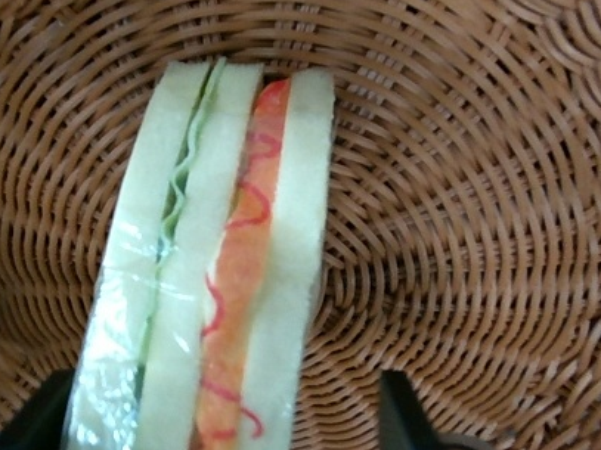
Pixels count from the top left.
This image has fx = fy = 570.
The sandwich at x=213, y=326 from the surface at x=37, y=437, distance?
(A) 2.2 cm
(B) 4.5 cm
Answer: (B)
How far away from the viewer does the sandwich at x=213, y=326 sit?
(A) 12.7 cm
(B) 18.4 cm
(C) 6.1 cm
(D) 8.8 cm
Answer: (A)
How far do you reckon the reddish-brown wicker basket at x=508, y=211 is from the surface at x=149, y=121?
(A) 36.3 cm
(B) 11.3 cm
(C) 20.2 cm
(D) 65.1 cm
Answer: (B)
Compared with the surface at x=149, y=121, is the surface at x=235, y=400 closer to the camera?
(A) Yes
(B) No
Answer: (A)
